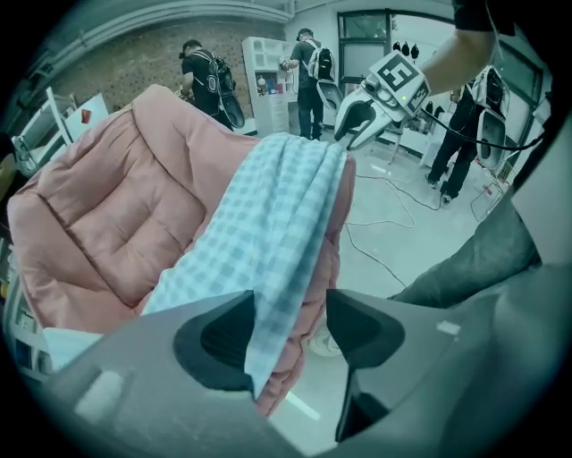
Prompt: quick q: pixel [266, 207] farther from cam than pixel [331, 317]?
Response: yep

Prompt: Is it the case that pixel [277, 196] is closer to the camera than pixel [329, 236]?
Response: yep

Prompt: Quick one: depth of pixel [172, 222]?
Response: about 30.9 centimetres

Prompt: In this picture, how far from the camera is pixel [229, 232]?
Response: about 15.6 centimetres

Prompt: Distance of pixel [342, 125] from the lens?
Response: about 22.0 centimetres

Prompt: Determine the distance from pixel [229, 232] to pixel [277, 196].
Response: about 7.3 centimetres

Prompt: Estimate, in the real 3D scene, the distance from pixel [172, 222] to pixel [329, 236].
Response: about 40.9 centimetres

